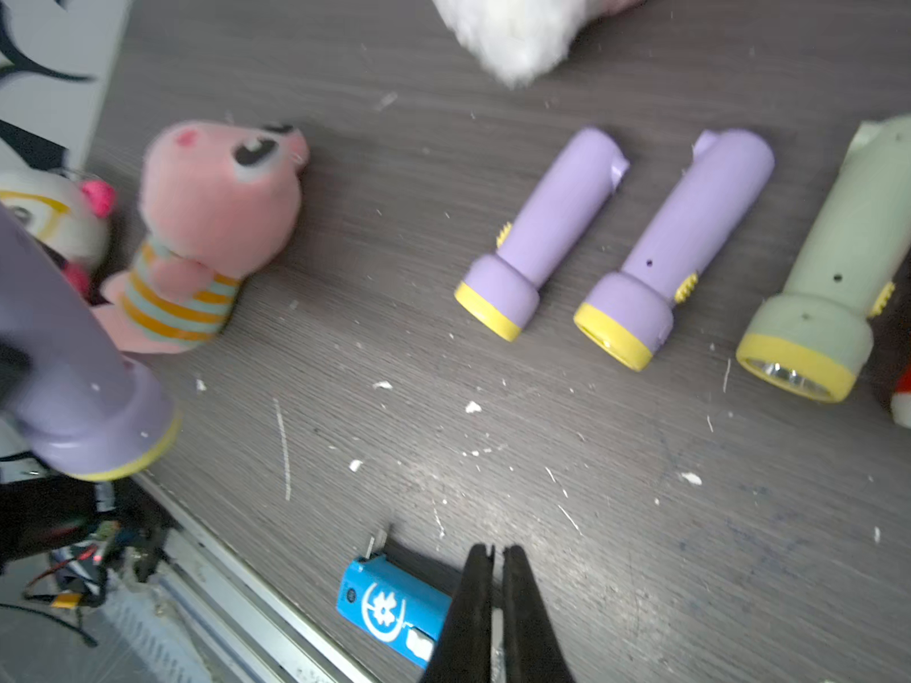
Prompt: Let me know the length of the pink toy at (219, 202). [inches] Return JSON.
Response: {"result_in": 7.0}

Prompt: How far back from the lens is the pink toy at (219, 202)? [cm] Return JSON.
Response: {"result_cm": 26.1}

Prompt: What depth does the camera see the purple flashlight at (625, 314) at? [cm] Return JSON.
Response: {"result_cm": 18.7}

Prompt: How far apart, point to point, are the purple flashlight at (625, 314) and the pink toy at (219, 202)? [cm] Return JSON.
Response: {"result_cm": 27.4}

